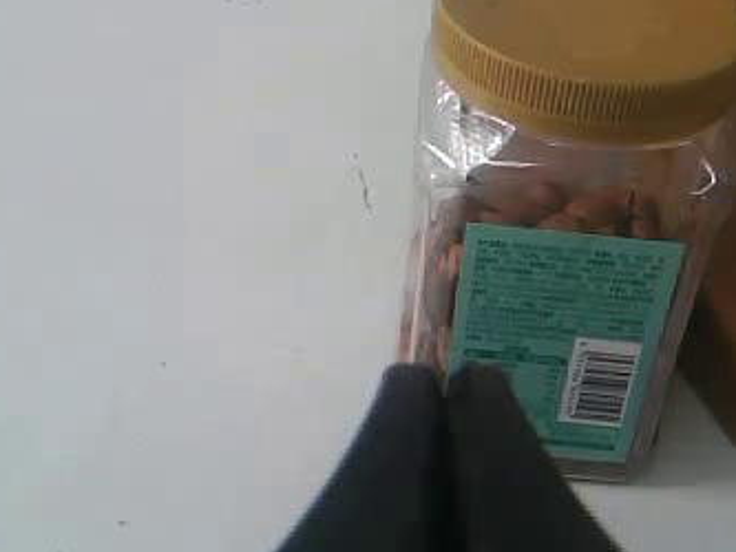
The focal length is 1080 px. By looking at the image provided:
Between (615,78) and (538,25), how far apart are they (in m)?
0.028

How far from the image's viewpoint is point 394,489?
9.1 cm

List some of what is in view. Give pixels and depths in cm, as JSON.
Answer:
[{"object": "tan-lidded nut jar", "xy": [575, 182], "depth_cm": 27.5}]

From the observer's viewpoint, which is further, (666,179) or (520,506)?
(666,179)

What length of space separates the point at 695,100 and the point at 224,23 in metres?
0.406

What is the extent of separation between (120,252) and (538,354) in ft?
0.652

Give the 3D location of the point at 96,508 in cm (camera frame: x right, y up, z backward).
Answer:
(-8.3, -7.1, -35.3)

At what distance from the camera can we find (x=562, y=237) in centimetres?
29.3

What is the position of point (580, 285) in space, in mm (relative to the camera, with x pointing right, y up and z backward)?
(60, -3, -305)

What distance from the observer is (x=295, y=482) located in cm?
36.4

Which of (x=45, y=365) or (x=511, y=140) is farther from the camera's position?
(x=45, y=365)

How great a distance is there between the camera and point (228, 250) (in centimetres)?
45.3

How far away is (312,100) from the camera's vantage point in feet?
1.804

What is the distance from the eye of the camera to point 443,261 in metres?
0.310

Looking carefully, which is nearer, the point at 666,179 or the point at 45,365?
the point at 666,179

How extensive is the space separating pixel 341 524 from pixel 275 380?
0.313 meters

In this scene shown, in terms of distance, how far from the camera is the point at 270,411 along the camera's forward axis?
1.269 ft

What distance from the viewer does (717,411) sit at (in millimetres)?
388
